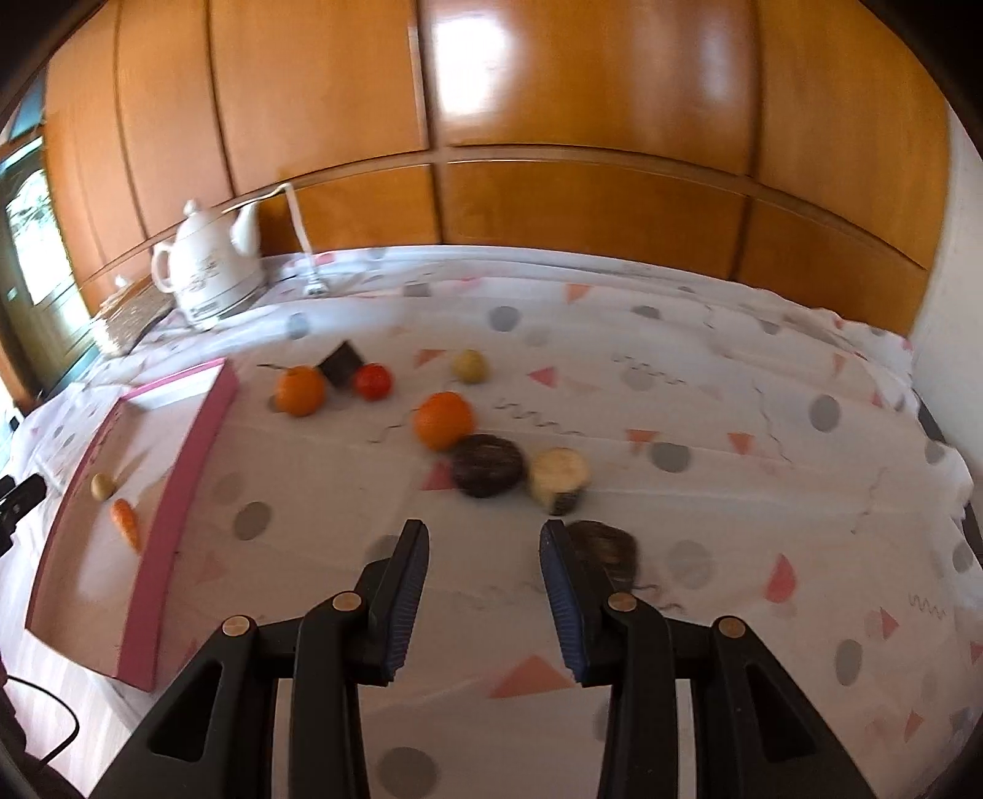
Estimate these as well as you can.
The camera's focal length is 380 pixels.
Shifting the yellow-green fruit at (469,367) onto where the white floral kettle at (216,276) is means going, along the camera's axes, 0.364 m to the left, 0.167 m up and 0.115 m forward.
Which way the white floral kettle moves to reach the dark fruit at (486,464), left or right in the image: right.
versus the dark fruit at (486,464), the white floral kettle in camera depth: farther
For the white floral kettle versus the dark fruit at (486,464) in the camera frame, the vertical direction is up.
